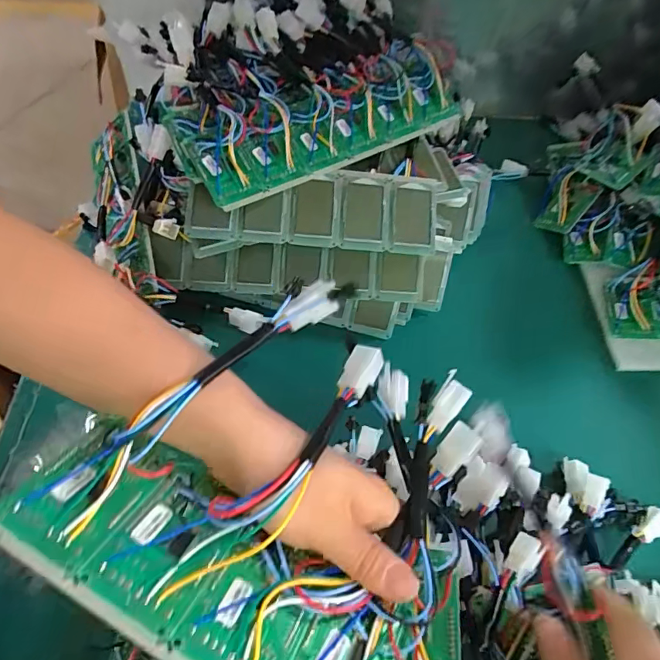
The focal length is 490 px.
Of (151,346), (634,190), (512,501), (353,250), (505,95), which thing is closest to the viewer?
(151,346)

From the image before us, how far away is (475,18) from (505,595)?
3.179 ft

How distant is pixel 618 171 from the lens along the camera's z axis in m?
0.58

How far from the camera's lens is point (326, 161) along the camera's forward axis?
1.611 ft

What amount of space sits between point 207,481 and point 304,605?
0.08m

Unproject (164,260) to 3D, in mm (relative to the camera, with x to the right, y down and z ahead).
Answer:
(-173, -73, 510)

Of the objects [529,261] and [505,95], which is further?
[505,95]

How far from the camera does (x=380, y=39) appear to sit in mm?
564

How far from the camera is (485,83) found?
75.2 cm

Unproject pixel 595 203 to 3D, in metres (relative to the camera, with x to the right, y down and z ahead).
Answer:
(0.321, -0.153, 0.590)

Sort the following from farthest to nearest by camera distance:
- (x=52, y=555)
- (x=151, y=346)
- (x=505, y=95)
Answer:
(x=505, y=95) > (x=151, y=346) > (x=52, y=555)

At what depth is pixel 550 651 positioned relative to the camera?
0.779 feet

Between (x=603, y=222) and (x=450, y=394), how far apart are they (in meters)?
0.42

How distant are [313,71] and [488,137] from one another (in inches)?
10.28

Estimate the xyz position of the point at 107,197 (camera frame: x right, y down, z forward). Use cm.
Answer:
(-25.0, -14.9, 55.1)

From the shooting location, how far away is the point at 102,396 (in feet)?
0.88

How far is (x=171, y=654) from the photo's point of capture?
202 millimetres

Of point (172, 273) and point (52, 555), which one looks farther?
point (172, 273)

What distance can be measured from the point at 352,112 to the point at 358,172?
6.5cm

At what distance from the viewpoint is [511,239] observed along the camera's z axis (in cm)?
59.7

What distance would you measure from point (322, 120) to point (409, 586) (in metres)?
0.42

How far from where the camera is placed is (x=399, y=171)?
506 mm

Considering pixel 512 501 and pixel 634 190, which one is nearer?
pixel 512 501
